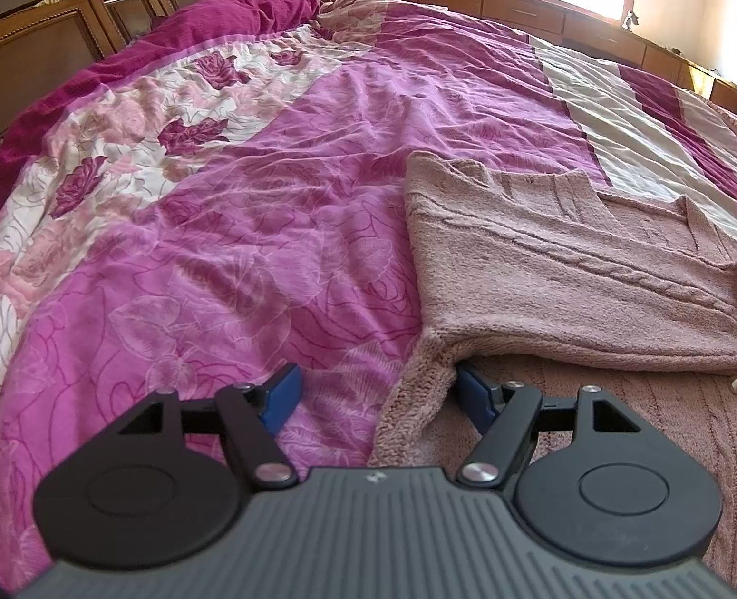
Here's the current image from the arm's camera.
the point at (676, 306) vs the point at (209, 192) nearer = The point at (676, 306).
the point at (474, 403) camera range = 4.5 inches.
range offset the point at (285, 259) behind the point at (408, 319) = 1.3 inches.
